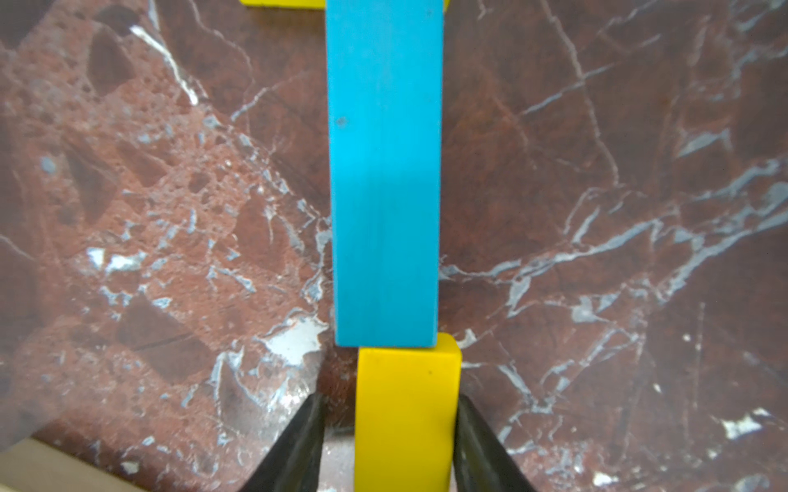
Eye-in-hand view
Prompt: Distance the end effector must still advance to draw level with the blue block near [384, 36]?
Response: Approx. 2.1 cm

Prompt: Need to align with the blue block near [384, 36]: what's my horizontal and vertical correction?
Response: Left 0.1 cm, up 10.1 cm

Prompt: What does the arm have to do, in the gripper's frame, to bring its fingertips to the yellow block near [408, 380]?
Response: Right 0.6 cm, up 2.0 cm, back 0.7 cm

